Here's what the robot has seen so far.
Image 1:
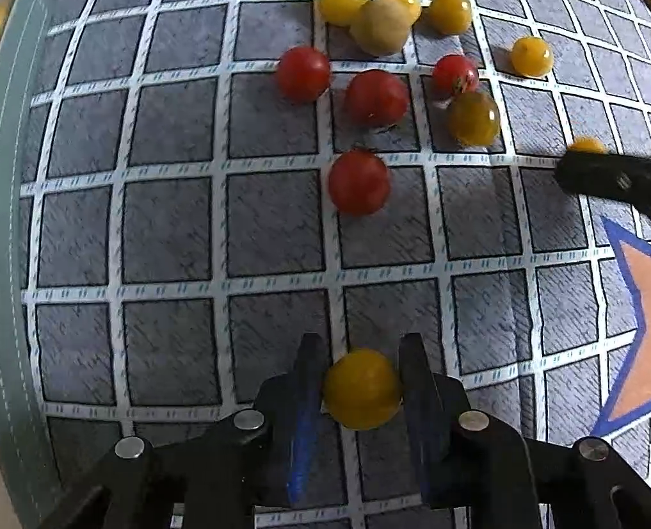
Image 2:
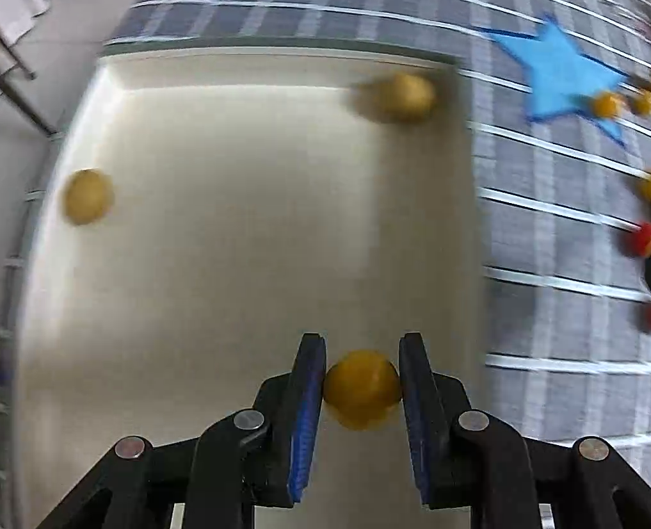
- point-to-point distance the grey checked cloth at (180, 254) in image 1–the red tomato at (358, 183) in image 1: 2.6 in
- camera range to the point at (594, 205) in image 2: 7.6 in
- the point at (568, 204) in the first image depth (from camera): 5.9 in
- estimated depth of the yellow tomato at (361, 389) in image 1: 4.4 in
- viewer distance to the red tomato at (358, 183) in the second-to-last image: 4.9 in
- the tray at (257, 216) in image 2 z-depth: 7.4 in
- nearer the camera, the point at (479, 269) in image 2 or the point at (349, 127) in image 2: the point at (479, 269) in image 2
